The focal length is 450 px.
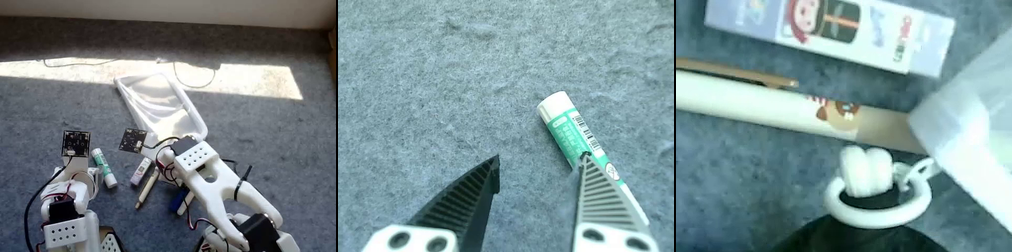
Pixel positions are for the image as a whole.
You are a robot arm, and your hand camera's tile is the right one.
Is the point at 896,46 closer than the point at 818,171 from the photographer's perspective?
Yes

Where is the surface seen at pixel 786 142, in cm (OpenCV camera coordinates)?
(-1.7, 0.5, 13.9)

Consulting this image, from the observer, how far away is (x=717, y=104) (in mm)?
128

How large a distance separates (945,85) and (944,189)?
0.111ft

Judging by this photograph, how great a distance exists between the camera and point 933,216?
0.471 ft

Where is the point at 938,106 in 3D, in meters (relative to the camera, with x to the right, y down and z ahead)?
(0.027, -0.006, 0.128)

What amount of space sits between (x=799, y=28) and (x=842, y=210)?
0.046 metres

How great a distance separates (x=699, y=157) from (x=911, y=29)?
0.075 meters

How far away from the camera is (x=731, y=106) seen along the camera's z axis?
0.129 m

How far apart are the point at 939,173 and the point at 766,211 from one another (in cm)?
5.7

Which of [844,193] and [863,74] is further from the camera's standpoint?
[863,74]

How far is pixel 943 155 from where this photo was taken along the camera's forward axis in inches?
5.02

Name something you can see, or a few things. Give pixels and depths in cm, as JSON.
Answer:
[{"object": "small printed eraser box", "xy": [828, 16], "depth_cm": 11.3}, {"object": "cream pen", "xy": [738, 95], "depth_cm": 12.8}]

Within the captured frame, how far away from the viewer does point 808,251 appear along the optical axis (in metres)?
0.110

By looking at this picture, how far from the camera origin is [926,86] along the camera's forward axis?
5.25 inches

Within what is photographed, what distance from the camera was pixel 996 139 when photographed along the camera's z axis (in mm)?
136

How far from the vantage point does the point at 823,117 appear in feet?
0.418
